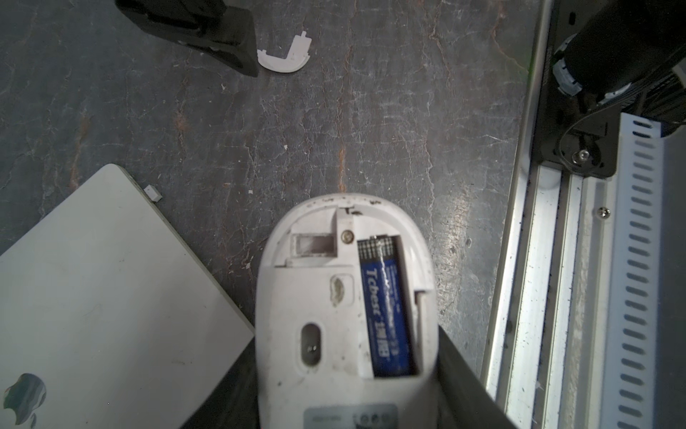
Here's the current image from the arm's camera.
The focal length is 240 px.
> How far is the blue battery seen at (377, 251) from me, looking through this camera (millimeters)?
73 millimeters
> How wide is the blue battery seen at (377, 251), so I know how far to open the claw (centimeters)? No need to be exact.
1 centimeter
